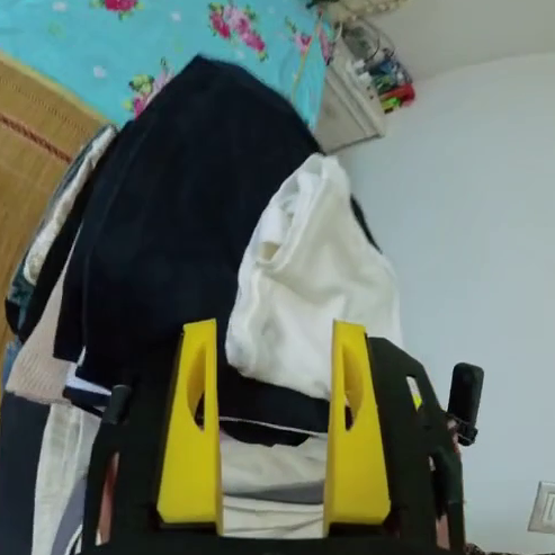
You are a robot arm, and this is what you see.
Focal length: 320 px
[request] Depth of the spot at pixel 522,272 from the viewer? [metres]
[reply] About 0.873m from the camera.
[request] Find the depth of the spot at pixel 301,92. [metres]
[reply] Depth: 0.861m.
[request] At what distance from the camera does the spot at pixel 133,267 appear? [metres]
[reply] The spot at pixel 133,267 sits about 0.139m away.
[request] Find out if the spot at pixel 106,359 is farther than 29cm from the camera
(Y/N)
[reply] N
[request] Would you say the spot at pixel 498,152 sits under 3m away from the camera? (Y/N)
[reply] Y
